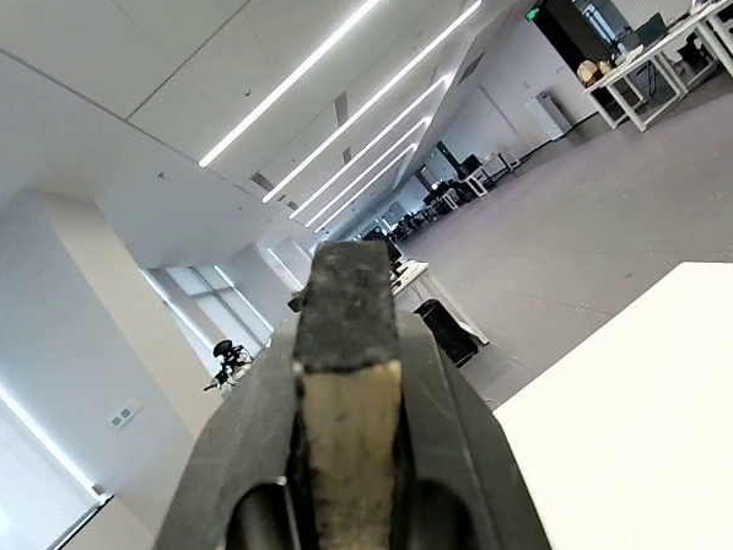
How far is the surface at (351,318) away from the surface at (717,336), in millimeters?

Estimated: 576 mm.

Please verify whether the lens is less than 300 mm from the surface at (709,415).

no

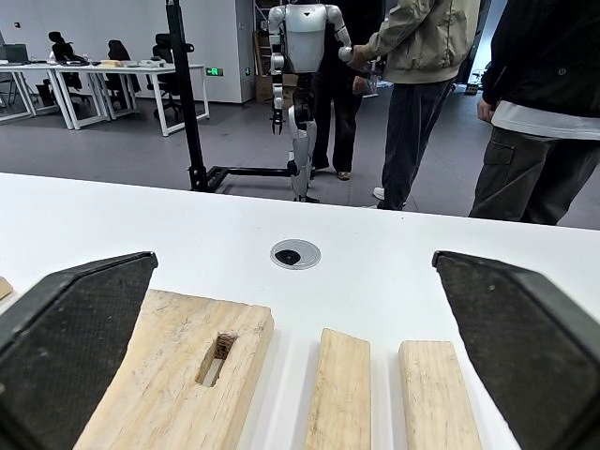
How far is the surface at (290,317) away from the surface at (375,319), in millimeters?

Estimated: 76 mm.

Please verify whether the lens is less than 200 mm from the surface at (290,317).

no

